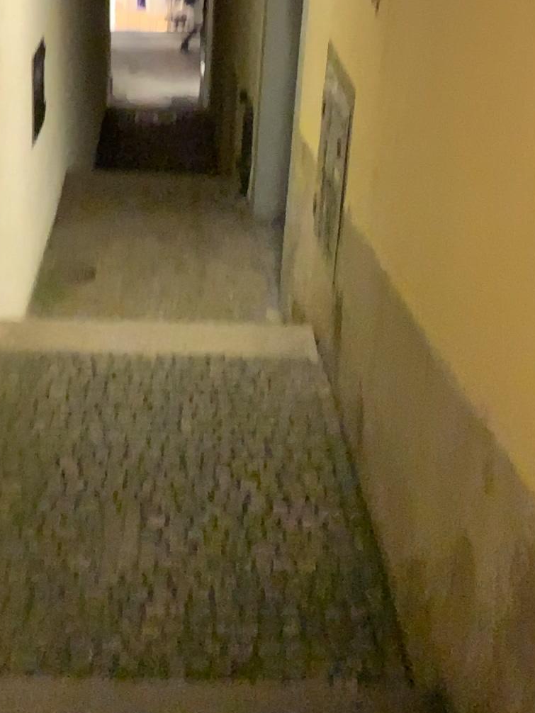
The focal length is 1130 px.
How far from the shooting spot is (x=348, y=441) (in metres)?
3.92

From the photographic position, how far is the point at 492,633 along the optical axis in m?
2.25

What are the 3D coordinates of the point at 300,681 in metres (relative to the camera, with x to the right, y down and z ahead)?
(0.08, 0.75, 2.69)

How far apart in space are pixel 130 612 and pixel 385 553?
773 mm

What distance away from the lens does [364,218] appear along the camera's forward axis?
3.81 m

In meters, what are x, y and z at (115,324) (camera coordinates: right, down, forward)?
(-0.64, -0.13, 4.75)

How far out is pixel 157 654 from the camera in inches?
111

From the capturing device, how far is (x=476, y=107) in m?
2.47

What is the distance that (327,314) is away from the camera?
462cm

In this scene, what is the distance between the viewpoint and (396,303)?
3.24 metres

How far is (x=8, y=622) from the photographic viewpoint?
2.88m

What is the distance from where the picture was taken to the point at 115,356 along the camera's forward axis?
4436mm

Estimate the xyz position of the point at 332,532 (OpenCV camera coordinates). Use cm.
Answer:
(19, 52, 345)
